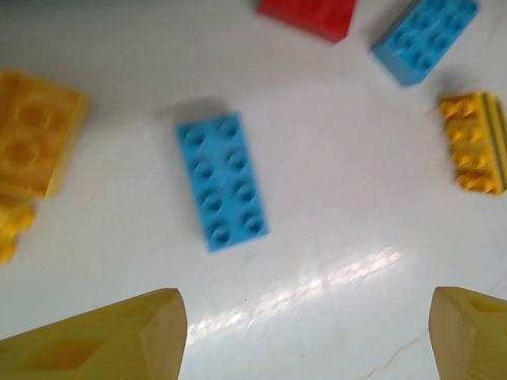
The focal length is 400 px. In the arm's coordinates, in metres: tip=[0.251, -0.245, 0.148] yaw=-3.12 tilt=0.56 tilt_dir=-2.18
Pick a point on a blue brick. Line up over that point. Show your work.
Blue brick: pixel (223, 180)
Where the gripper would land: (229, 232)
Gap right in the picture ≈ -0.002 m
Gap up in the picture ≈ 0.025 m
Picture right, in the arm's axes = (cos(yaw), sin(yaw)) = (cos(-3.12), sin(-3.12)) = (-1.000, -0.022)
Picture up, in the arm's axes = (-sin(yaw), cos(yaw)) = (0.022, -1.000)
Move = gap right * picture right + gap up * picture up = -0.002 * (-1.000, -0.022) + 0.025 * (0.022, -1.000) = (0.003, -0.025) m
Target = tip + move = (0.251, -0.245) + (0.003, -0.025) = (0.254, -0.270) m
Distance to move = sqrt(0.003^2 + (-0.025)^2) = 0.025 m
Already lined up (within 0.02 m)? 0.025 >= 0.02, so no
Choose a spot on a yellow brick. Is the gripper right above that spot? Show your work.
Yellow brick: pixel (24, 134)
Where the gripper would land: (229, 232)
Gap right in the picture ≈ -0.085 m
Gap up in the picture ≈ 0.047 m
Picture right, in the arm's axes = (cos(yaw), sin(yaw)) = (cos(-3.12), sin(-3.12)) = (-1.000, -0.022)
Picture up, in the arm's axes = (-sin(yaw), cos(yaw)) = (0.022, -1.000)
Move = gap right * picture right + gap up * picture up = -0.085 * (-1.000, -0.022) + 0.047 * (0.022, -1.000) = (0.086, -0.045) m
Target = tip + move = (0.251, -0.245) + (0.086, -0.045) = (0.337, -0.290) m
Distance to move = sqrt(0.086^2 + (-0.045)^2) = 0.097 m
Lined up (within 0.02 m)? 0.097 >= 0.02, so no
